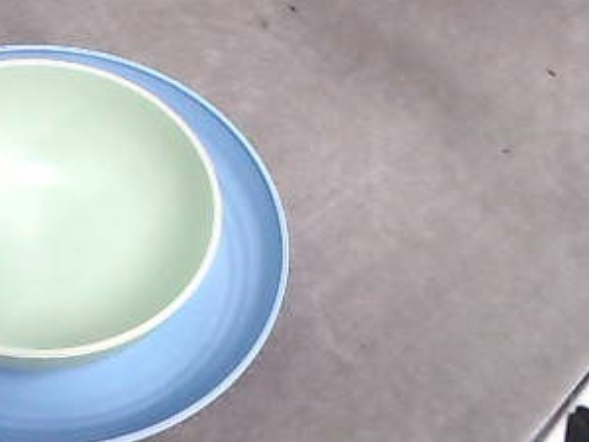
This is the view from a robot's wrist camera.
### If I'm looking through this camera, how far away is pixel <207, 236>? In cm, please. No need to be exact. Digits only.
38

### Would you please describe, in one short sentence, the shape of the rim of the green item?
The rim is round.

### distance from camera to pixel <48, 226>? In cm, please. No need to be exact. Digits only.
40

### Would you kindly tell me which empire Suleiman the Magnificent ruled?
The Ottoman Empire

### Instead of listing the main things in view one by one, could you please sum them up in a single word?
Tableware

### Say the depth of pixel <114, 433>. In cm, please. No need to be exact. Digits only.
35

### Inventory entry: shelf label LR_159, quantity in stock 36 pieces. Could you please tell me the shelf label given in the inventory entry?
LR_159

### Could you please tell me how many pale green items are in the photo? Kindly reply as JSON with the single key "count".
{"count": 1}

